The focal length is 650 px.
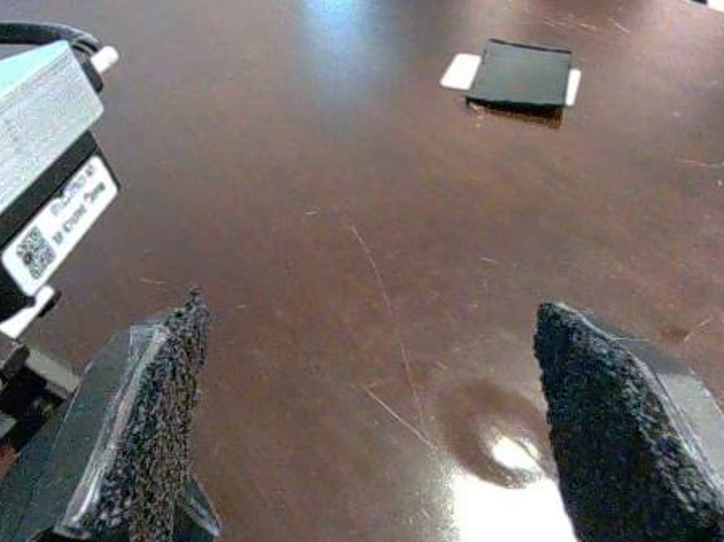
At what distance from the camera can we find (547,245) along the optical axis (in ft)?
0.973

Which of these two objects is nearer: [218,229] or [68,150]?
[68,150]

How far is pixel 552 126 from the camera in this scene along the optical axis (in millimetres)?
395

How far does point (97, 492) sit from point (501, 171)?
31.0 cm

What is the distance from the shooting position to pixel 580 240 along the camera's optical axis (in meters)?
0.301

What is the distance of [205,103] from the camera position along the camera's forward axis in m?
0.399

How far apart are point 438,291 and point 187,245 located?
0.366 ft

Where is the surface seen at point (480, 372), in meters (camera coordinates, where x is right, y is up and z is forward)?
(0.040, -0.035, 0.230)

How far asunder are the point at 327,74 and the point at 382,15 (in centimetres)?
12.6

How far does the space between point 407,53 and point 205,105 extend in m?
0.158

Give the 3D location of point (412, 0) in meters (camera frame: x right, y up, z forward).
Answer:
(0.043, 0.234, 0.562)

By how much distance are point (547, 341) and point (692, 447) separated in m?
0.038

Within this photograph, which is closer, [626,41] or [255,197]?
[255,197]

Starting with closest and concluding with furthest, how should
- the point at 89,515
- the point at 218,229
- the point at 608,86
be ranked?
the point at 89,515 → the point at 218,229 → the point at 608,86

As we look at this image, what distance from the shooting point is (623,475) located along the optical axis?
8.3cm

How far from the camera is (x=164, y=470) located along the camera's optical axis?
3.24 inches

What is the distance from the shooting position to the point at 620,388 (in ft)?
0.283

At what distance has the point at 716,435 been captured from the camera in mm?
78

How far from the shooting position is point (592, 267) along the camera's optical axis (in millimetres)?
284

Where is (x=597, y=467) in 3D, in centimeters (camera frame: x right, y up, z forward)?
(3.1, -2.6, 9.0)

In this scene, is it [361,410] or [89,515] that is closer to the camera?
[89,515]

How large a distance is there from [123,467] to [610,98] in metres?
0.421

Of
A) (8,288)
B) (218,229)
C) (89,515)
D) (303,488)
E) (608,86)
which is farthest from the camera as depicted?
(608,86)
